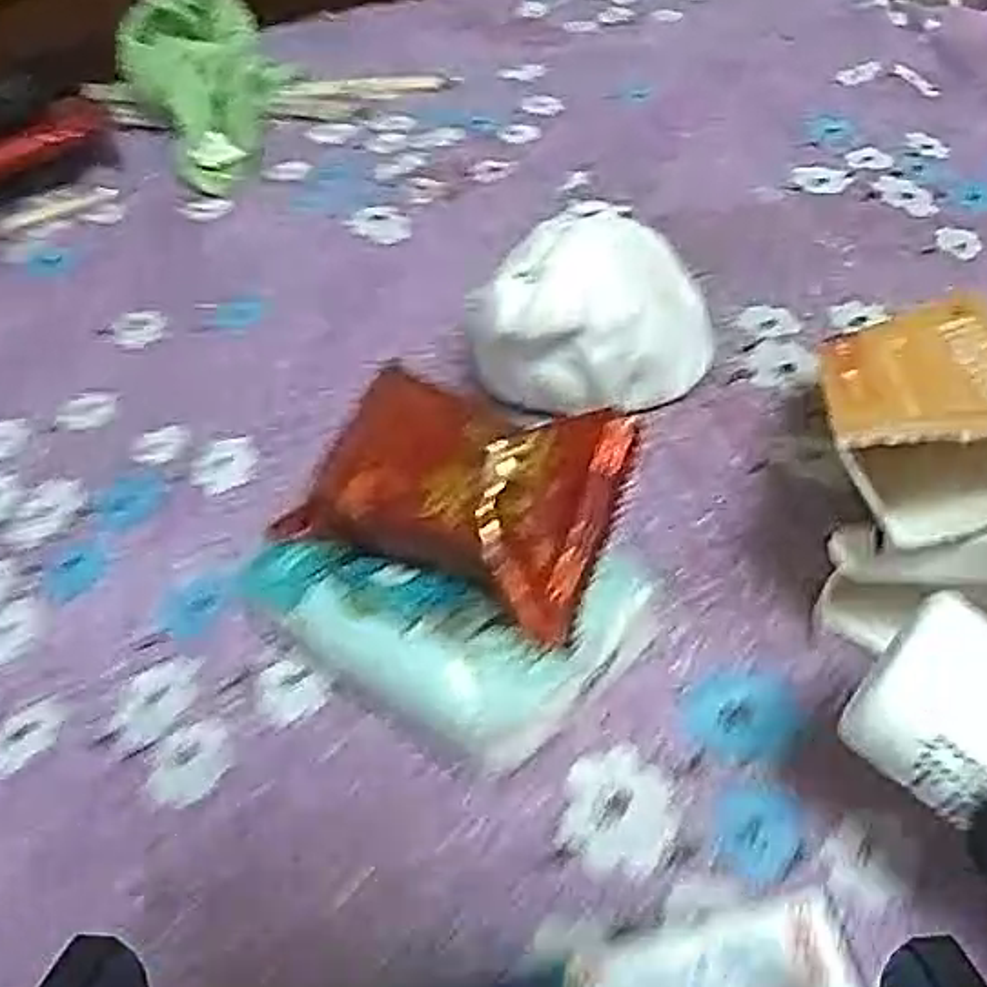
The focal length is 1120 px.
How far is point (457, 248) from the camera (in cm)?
37.8
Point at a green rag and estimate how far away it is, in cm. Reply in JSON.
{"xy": [206, 70], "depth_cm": 46.9}
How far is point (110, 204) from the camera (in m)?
0.459
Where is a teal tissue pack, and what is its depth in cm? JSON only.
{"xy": [470, 680], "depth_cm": 21.6}
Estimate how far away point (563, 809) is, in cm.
21.5
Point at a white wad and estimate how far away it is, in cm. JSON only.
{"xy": [598, 315], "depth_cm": 26.9}
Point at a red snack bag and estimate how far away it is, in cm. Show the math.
Position in the image: (479, 507)
Edge pixels: (342, 431), (608, 541)
Apparent size = √((608 - 342)² + (541 - 431)²) = 288 px
Physical size ≈ 6.2 cm
Depth = focal length · physical size / apparent size = 1120 · 6.2 / 288 = 24.1 cm
